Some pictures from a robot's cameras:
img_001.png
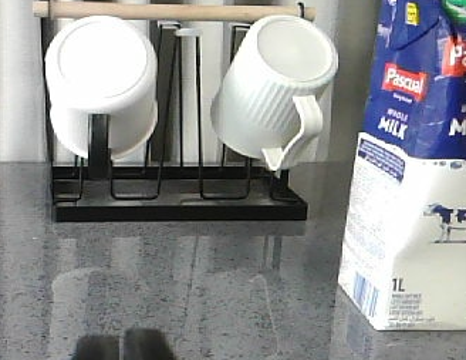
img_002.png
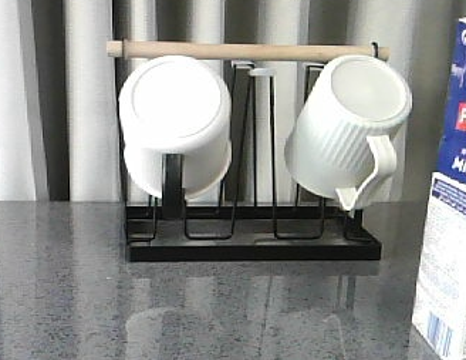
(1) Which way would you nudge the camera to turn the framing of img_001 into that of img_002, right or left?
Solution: left
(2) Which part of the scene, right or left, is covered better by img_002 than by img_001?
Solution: left
